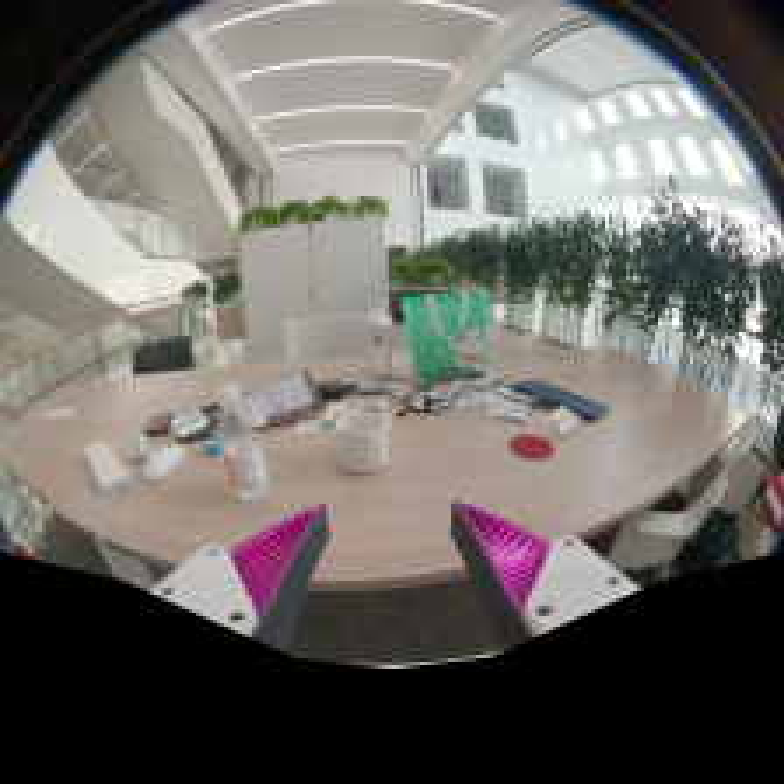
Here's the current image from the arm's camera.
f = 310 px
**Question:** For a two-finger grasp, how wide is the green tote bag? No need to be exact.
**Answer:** about 0.23 meters

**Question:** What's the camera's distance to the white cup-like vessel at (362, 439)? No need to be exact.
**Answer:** about 0.45 meters

